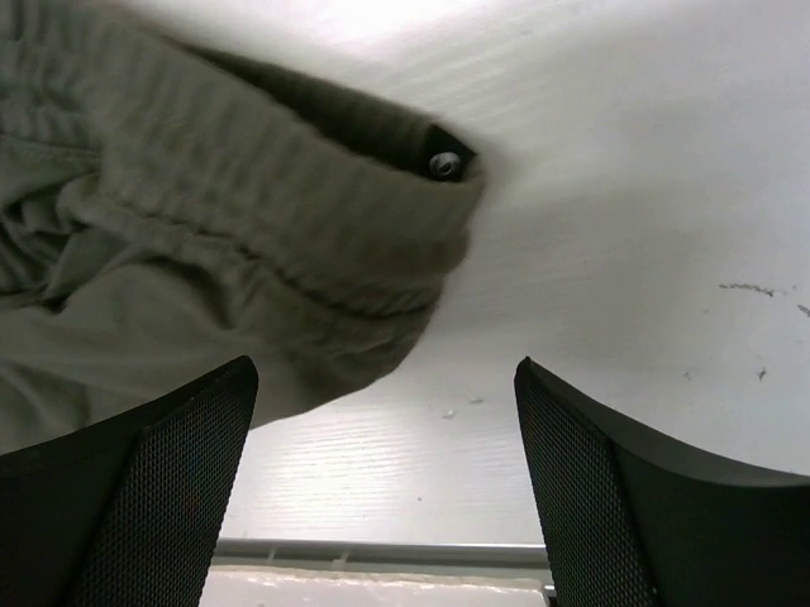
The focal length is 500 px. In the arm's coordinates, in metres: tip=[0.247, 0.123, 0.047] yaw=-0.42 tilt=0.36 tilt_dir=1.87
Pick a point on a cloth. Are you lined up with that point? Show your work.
Cloth: at (206, 208)
Spot straight below the gripper: (391, 349)
Gap right in the picture: about -0.050 m
Gap up in the picture: about 0.045 m
Picture right, in the arm's axes = (cos(yaw), sin(yaw)) = (cos(-0.42), sin(-0.42)) = (0.913, -0.408)
Picture up, in the arm's axes = (-sin(yaw), cos(yaw)) = (0.408, 0.913)
Move = gap right * picture right + gap up * picture up = -0.050 * (0.913, -0.408) + 0.045 * (0.408, 0.913) = (-0.027, 0.061) m
New position = tip + move = (0.247, 0.123) + (-0.027, 0.061) = (0.220, 0.184) m
Distance to move = sqrt((-0.027)^2 + 0.061^2) = 0.067 m
Lined up (within 0.02 m)? 0.067 >= 0.02, so no
